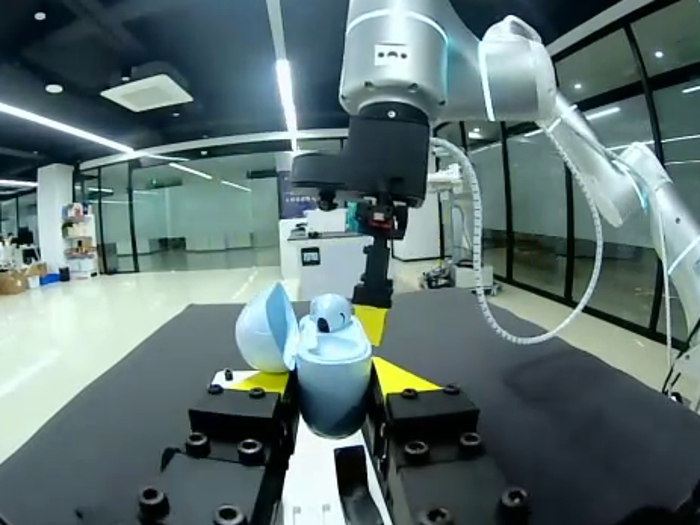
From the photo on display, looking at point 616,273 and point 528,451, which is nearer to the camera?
point 528,451

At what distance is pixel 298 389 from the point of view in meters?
0.104

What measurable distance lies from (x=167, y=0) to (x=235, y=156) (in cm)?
308.7

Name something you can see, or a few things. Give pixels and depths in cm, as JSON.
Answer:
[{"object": "case", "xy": [334, 380], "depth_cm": 9.6}]

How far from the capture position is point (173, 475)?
5.3cm

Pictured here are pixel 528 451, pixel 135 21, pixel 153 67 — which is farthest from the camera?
pixel 153 67

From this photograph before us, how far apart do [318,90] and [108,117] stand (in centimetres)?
287.6

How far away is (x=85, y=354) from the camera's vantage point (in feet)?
5.349

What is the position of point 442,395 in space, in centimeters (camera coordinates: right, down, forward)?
(2.7, 4.0, 8.6)

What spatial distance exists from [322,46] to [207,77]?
1312mm

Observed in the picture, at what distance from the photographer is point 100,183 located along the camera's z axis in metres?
4.241

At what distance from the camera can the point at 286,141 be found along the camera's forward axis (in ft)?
14.847

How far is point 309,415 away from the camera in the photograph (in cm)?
10.3

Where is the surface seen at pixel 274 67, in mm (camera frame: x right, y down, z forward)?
(-792, -2037, 2825)

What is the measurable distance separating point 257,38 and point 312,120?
207.2 cm

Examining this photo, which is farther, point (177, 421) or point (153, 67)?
point (153, 67)

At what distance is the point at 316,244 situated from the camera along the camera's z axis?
2.569m

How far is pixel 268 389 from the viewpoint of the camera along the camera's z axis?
3.55 inches
